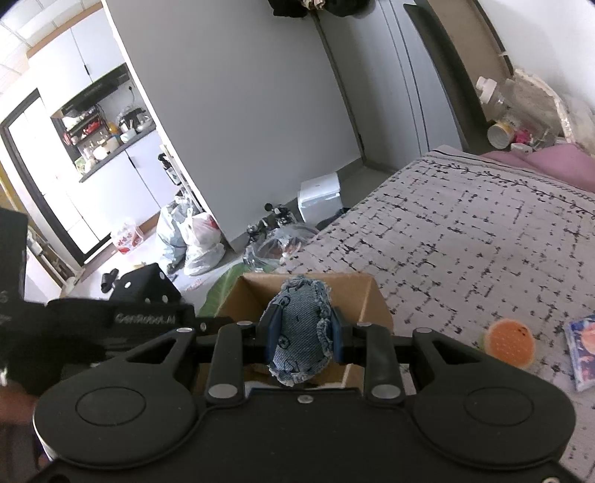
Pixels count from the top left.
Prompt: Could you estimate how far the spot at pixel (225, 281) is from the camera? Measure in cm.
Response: 124.5 cm

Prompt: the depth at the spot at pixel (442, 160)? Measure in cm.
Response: 48.3 cm

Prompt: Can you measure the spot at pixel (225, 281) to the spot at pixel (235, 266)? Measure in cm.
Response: 9.2 cm

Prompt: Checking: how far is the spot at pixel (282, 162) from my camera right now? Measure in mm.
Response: 1365 mm

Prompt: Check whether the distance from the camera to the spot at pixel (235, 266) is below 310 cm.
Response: Yes

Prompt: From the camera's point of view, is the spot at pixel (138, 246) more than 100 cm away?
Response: Yes

